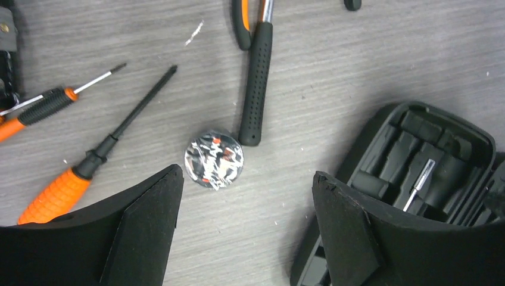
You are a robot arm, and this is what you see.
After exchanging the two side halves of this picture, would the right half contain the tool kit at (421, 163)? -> no
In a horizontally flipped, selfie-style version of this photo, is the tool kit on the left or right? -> left
